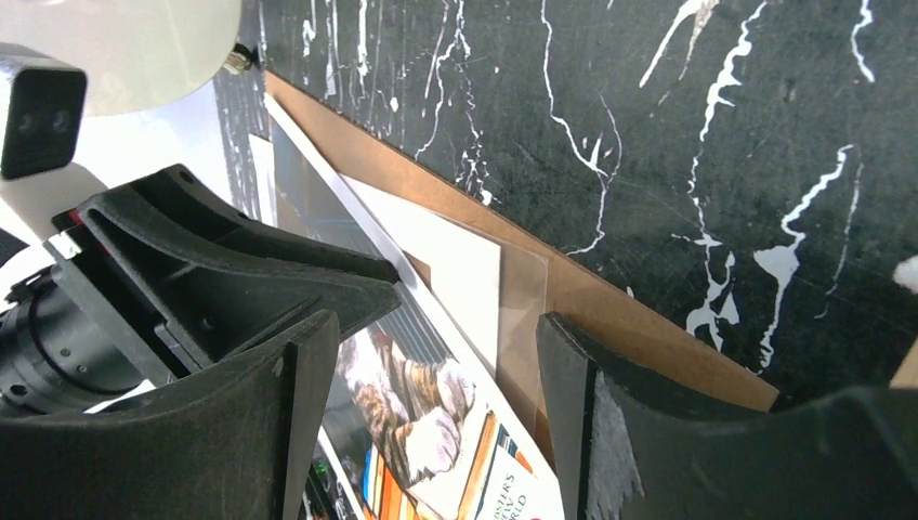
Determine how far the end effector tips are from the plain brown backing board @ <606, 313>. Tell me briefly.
About 0.052 m from the plain brown backing board @ <606, 313>.
